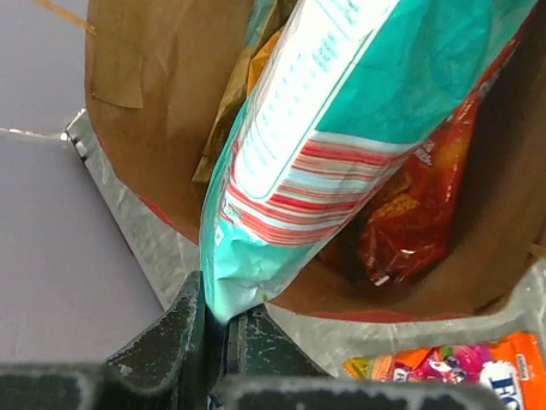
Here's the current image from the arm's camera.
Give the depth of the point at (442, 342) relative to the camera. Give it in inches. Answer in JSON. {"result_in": 17.7}
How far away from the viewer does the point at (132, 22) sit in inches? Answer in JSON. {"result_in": 12.5}
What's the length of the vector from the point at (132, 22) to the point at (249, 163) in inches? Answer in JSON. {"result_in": 10.6}
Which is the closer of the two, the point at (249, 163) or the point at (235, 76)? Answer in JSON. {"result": "point at (249, 163)"}
